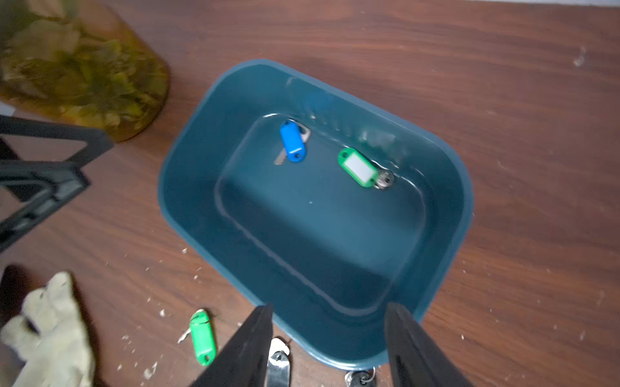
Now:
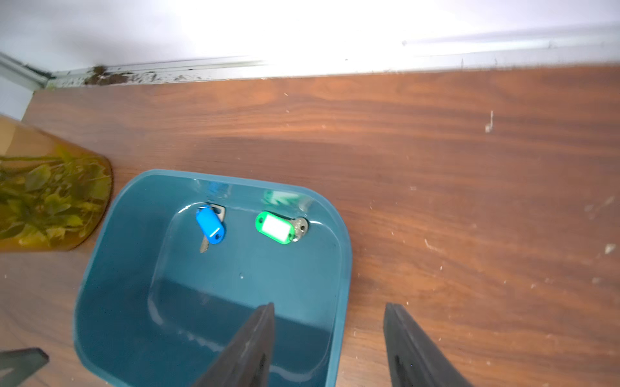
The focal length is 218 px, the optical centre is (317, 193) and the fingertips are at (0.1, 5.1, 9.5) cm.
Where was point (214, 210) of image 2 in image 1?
[299, 129]
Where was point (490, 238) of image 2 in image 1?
[565, 163]
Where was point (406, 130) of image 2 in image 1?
[489, 57]
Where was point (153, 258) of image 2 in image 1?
[228, 155]
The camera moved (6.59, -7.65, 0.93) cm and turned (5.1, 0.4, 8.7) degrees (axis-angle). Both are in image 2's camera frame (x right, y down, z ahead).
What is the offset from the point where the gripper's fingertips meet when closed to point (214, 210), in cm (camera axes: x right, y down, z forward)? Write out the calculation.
Same point in image 1: (299, 129)
Lens distortion: small, but non-square pixels can throw off triangulation
Depth by eye ≈ 26.1 cm
Right of the camera ≈ -12.4 cm
Down from the camera ≈ 1.9 cm
Offset = (right, down, depth) - fingertips = (-12.4, 1.9, 26.1) - (0.1, 5.1, 9.5) = (-12.5, -3.2, 16.6) cm
Is that point where the fingertips would close? no
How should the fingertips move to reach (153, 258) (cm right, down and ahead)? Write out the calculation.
Same point in image 1: (228, 155)
Lens distortion: small, but non-square pixels can throw off triangulation
Depth by eye ≈ 25.2 cm
Right of the camera ≈ -19.1 cm
Down from the camera ≈ 7.1 cm
Offset = (right, down, depth) - fingertips = (-19.1, 7.1, 25.2) - (0.1, 5.1, 9.5) = (-19.2, 2.0, 15.7) cm
Is that point where the fingertips would close? no
